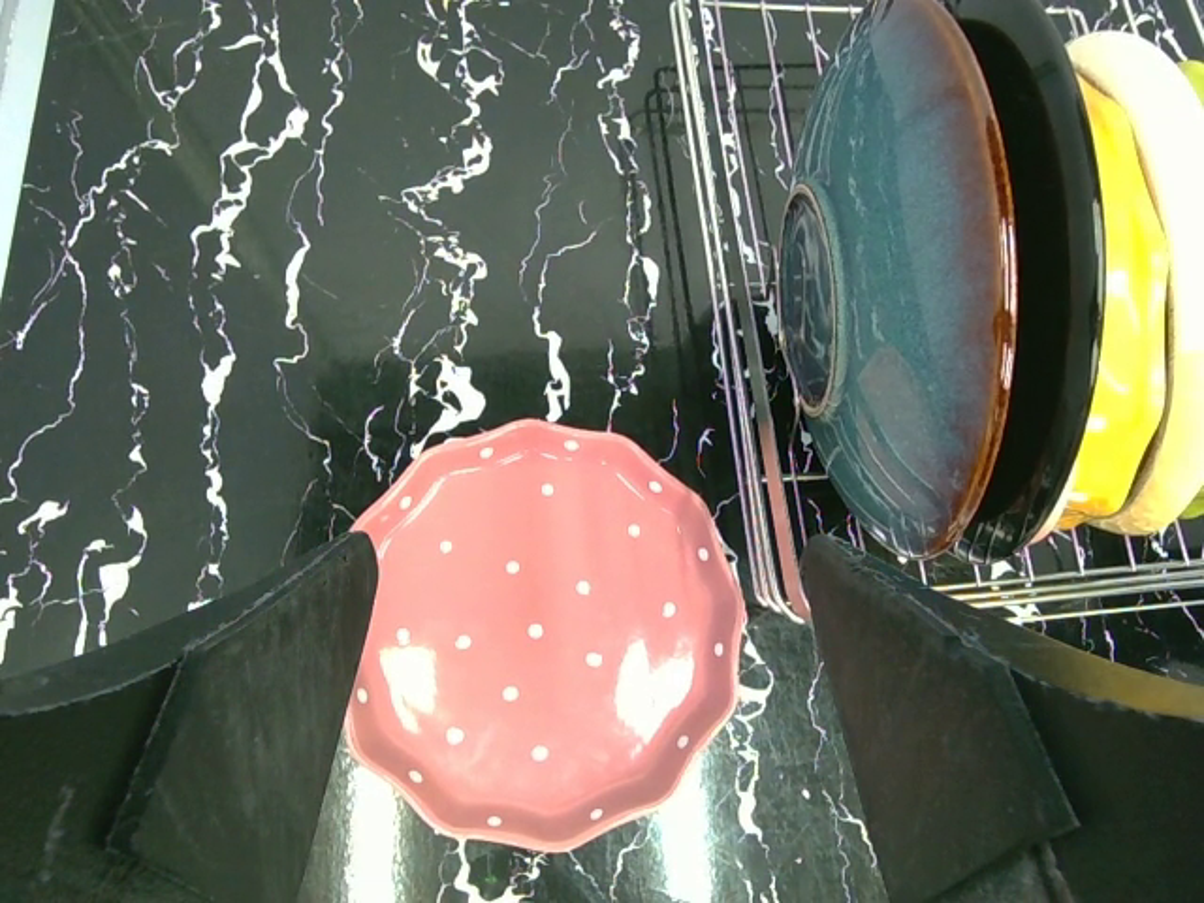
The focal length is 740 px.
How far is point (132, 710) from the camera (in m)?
0.070
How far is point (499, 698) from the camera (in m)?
0.347
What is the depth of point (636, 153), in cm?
44.3
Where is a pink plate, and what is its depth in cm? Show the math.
Pixel: (546, 681)
Edge pixels: (539, 849), (556, 426)
Apparent size = √((556 − 539)² + (849 − 426)²) = 423 px
True size ≈ 19.5 cm
Depth = focal length × true size ÷ apparent size = 740 × 19.5 ÷ 423 = 34.1 cm
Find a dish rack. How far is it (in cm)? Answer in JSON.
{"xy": [738, 85], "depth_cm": 46.4}
